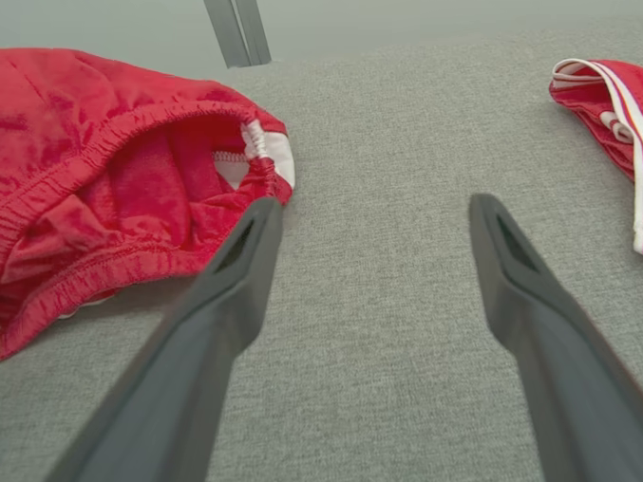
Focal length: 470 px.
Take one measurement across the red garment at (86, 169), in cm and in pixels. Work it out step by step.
Actual span ≈ 14.4 cm
Endpoints: (47, 324), (114, 60)
Span in the image = sqrt((114 - 47)^2 + (324 - 60)^2) = 272 px
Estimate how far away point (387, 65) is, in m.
0.409
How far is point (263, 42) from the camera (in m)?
0.738
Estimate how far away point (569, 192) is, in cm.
25.5
